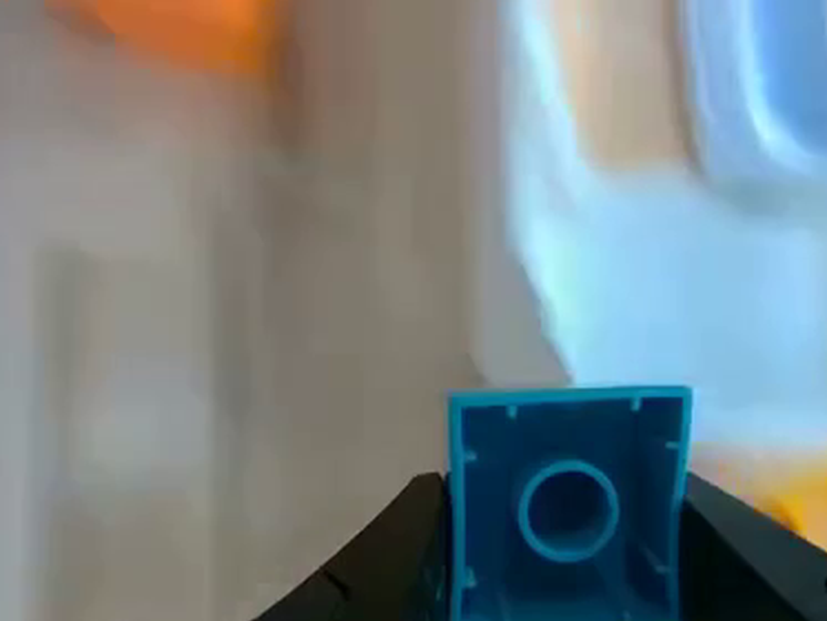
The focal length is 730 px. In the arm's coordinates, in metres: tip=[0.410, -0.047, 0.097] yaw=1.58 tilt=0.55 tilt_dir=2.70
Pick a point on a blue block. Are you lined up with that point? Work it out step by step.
Blue block: pixel (566, 453)
Spot straight below the gripper: (571, 516)
Offset right in the image ≈ -0.006 m
Offset up in the image ≈ 0.009 m
Image right, in the arm's axes = (cos(yaw), sin(yaw)) = (cos(1.58), sin(1.58)) = (-0.009, 1.000)
Image up, in the arm's axes = (-sin(yaw), cos(yaw)) = (-1.000, -0.009)
Move = offset right * image right + offset up * image up = -0.006 * (-0.009, 1.000) + 0.009 * (-1.000, -0.009) = (-0.009, -0.006) m
New position = tip + move = (0.410, -0.047) + (-0.009, -0.006) = (0.401, -0.053) m
Length of the move = sqrt((-0.009)^2 + (-0.006)^2) = 0.011 m
Lined up (within 0.02 m)? 0.011 < 0.02, so yes
